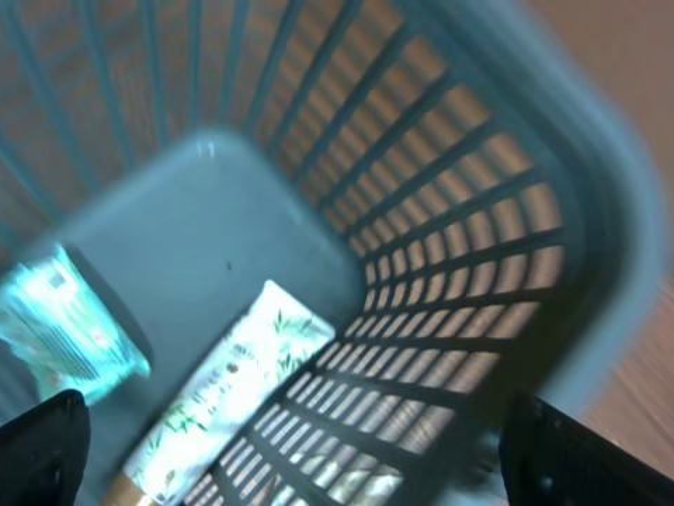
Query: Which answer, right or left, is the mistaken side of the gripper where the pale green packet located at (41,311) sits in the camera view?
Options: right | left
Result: right
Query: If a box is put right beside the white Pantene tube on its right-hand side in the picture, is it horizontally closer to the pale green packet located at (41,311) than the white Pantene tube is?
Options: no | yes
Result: no
